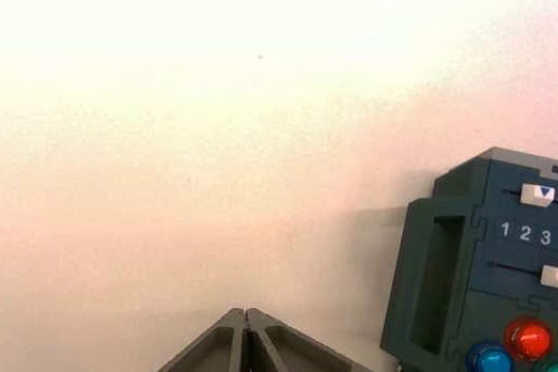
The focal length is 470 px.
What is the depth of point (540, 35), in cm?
44.0
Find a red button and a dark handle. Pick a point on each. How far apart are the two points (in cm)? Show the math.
Red button: pixel (528, 339), depth ≈ 32.1 cm
Dark handle: pixel (429, 285), depth ≈ 37.2 cm
Gap across the image ≈ 5.8 cm
Depth gap = 37.2 - 32.1 = 5.1 cm
Straight-line distance = sqrt(gap across the image^2 + depth gap^2) = sqrt(5.8^2 + 5.1^2) = 7.7 cm
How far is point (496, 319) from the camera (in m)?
0.334
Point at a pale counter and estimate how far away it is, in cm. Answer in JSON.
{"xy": [86, 253], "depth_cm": 44.1}
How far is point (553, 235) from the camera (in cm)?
33.7
